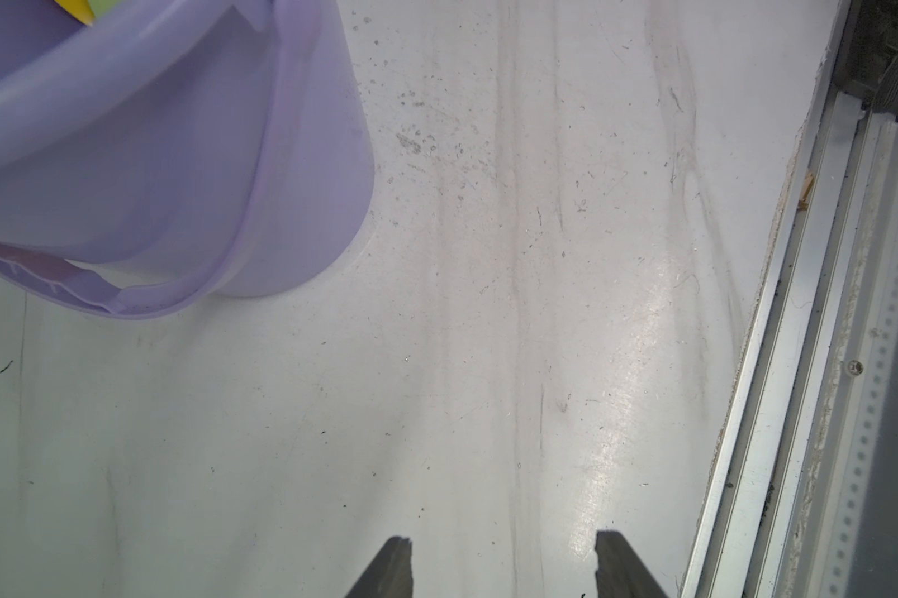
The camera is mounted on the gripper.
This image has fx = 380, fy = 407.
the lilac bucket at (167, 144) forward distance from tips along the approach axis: 5.7 cm
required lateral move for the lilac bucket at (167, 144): Left
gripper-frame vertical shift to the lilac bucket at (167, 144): Up by 8.5 cm
